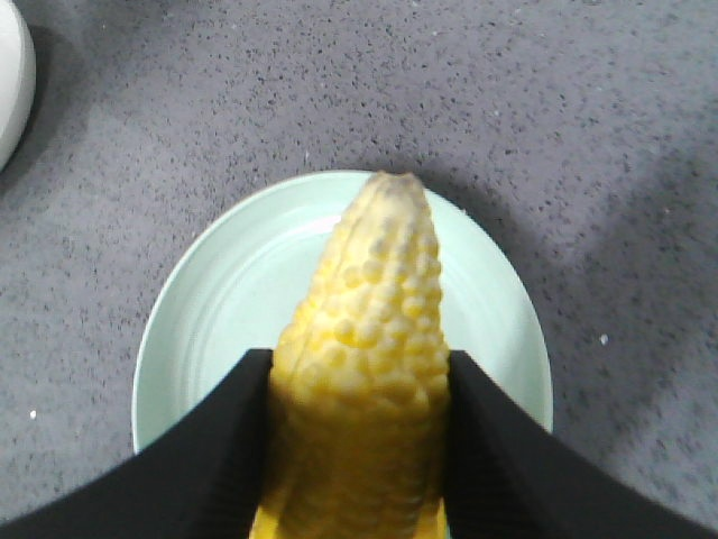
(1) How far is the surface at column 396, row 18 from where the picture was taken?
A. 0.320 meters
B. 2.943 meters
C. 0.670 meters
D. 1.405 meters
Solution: A. 0.320 meters
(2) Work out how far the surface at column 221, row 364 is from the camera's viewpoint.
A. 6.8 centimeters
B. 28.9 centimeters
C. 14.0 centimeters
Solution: B. 28.9 centimeters
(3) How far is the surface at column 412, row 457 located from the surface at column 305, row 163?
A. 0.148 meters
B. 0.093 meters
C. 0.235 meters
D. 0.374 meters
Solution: C. 0.235 meters
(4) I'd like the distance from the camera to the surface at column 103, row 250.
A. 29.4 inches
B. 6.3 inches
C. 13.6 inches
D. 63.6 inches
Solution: C. 13.6 inches
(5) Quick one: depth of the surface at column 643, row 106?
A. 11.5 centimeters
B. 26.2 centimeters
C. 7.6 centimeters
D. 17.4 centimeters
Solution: B. 26.2 centimeters
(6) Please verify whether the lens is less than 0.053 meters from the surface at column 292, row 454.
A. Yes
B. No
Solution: B. No
